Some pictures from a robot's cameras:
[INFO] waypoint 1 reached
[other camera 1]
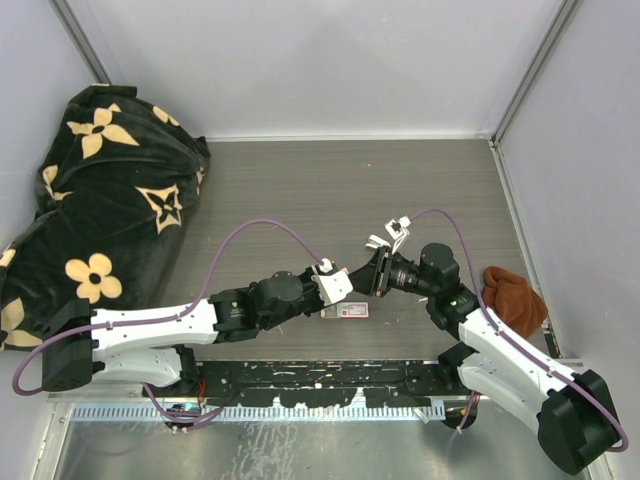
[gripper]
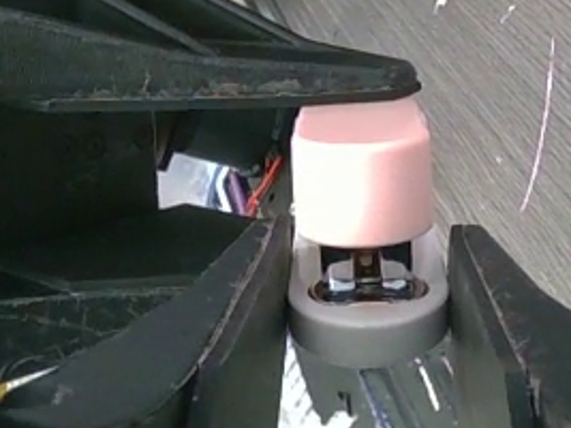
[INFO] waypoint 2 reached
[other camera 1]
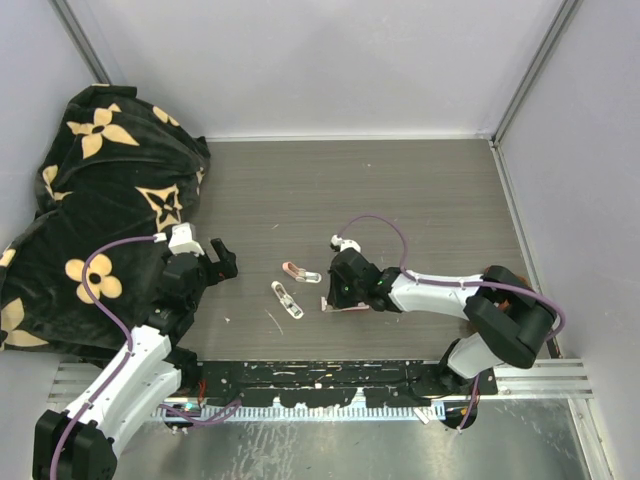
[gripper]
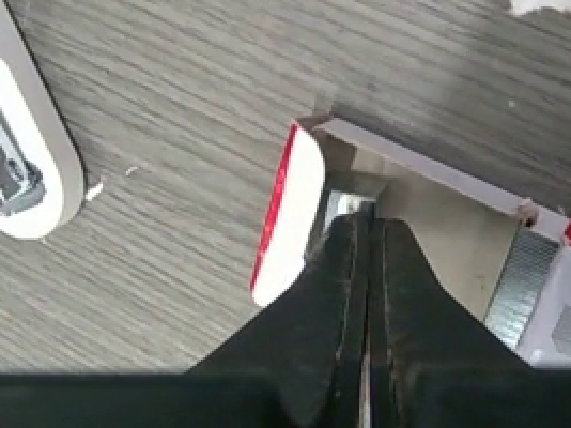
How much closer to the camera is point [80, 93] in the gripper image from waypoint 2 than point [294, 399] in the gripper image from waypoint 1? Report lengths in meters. 0.308 m.
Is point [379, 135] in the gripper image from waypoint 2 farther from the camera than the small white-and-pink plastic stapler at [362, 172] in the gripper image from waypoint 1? Yes.
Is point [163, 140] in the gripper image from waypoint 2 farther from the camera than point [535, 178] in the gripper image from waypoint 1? No.
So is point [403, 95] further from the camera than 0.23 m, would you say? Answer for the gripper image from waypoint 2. No.
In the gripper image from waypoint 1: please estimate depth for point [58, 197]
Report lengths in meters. 0.197 m.
